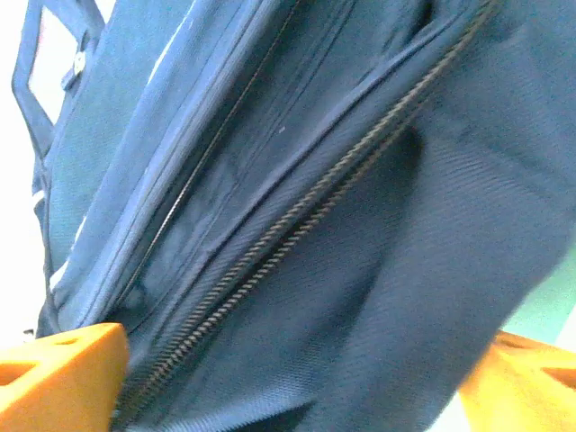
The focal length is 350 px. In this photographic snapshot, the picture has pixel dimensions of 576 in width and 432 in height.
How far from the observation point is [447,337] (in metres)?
0.080

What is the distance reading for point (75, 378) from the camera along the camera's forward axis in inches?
2.97

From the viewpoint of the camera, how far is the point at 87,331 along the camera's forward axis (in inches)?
3.41

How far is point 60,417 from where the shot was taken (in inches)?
2.81

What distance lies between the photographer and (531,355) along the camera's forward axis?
0.230 feet

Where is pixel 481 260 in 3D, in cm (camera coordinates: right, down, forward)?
(4.5, 1.1, 8.1)

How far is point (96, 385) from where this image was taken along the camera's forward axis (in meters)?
0.083

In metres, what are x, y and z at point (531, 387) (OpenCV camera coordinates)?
(0.043, 0.031, 0.062)

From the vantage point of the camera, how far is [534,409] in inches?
2.41

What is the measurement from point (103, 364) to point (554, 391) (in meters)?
0.095

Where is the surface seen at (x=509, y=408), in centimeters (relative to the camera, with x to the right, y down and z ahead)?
(4.3, 3.8, 6.8)

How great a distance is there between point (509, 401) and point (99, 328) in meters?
0.094

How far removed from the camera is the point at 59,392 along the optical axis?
7.1 cm

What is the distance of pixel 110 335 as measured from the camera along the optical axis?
8.8 cm
